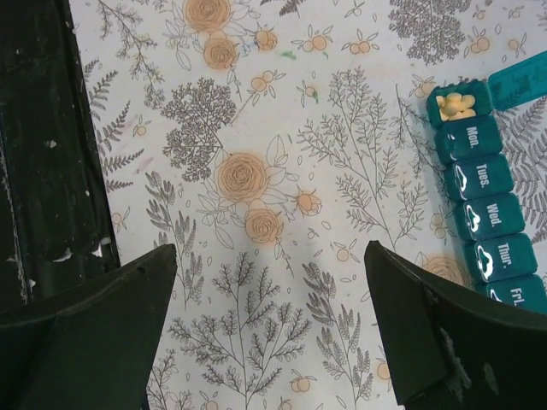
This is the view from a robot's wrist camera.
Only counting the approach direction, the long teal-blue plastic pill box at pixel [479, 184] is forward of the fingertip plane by 3 inches.
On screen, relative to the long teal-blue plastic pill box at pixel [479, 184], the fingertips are lower.
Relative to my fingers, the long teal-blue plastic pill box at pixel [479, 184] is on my right.
